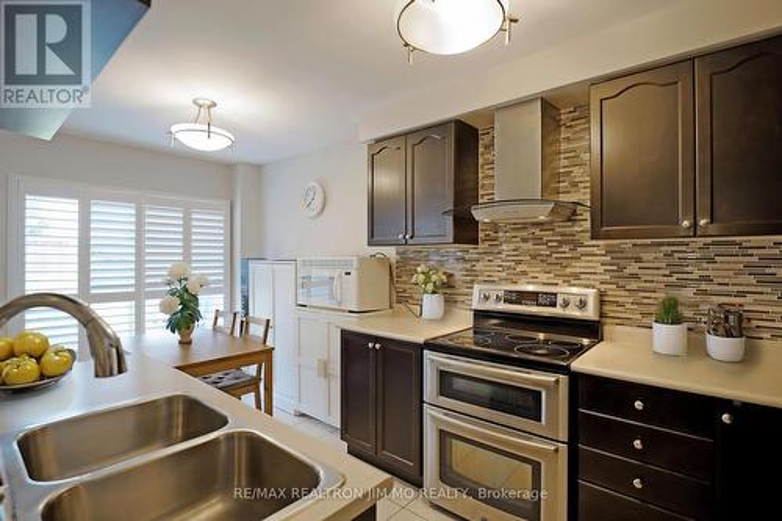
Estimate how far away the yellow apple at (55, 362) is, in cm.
135.4
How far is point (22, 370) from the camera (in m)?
1.280
